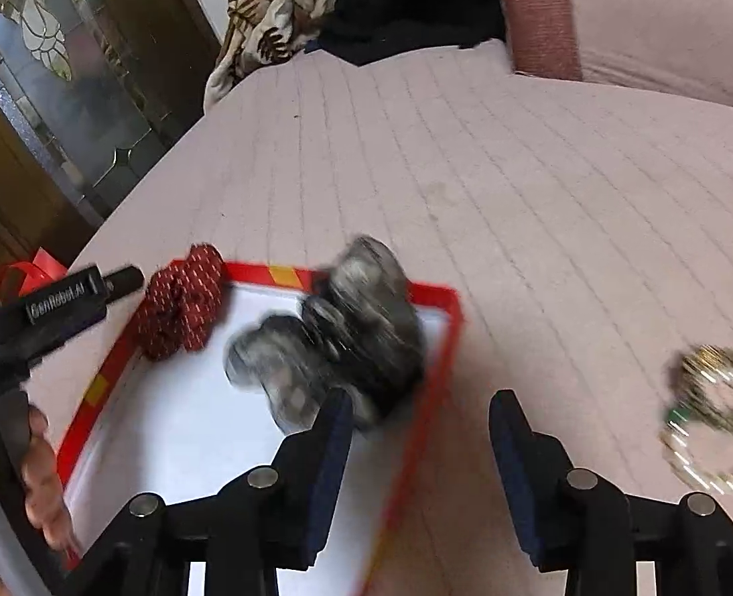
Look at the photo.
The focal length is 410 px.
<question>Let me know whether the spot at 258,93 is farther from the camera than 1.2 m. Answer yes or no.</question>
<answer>no</answer>
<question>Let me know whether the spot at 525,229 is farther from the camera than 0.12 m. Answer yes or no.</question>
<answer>yes</answer>
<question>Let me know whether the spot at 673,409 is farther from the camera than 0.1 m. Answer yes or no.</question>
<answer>yes</answer>
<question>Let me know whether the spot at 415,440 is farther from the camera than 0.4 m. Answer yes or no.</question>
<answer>no</answer>
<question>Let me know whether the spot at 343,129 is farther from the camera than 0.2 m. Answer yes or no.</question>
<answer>yes</answer>
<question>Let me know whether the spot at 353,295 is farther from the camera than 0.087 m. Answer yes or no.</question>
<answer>yes</answer>
